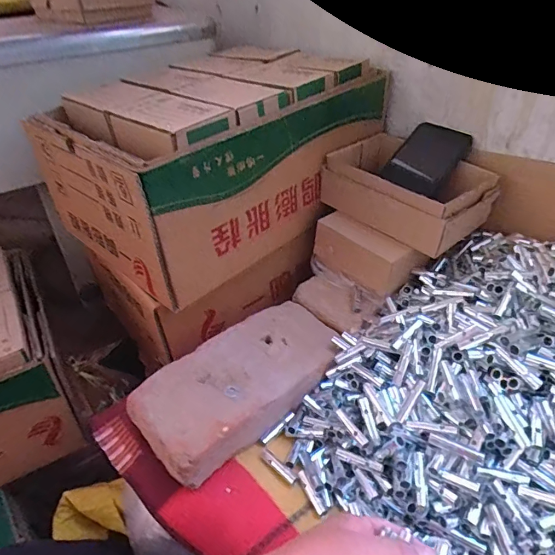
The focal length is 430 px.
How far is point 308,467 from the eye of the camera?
41.4 centimetres

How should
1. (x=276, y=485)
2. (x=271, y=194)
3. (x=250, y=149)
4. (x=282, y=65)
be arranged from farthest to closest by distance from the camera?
(x=282, y=65)
(x=271, y=194)
(x=250, y=149)
(x=276, y=485)

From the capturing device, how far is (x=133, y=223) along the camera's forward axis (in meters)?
0.44

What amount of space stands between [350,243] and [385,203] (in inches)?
2.53

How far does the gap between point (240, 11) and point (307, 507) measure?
79.9 cm

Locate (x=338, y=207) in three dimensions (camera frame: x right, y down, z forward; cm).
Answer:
(8.2, -9.4, 57.7)

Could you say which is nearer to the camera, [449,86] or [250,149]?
[250,149]

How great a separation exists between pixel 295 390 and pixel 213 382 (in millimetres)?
87

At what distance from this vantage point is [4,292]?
0.56 m

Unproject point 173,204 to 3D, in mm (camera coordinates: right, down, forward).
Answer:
(-102, -71, 418)

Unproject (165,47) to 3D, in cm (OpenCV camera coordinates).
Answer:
(-18.6, -37.9, 70.9)

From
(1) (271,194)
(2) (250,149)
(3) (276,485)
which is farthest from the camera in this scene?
(1) (271,194)

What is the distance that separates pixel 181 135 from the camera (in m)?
0.41

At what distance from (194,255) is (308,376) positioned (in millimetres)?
179

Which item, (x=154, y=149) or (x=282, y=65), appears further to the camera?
(x=282, y=65)

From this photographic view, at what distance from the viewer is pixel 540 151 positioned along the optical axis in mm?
495

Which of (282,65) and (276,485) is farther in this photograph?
(282,65)

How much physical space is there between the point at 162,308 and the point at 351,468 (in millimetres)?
266

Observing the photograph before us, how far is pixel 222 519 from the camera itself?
0.38 meters

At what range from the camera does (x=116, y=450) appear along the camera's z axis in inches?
17.96

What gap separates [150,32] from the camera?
686mm

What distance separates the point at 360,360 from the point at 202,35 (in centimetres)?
55.6

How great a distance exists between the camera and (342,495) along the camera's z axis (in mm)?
393
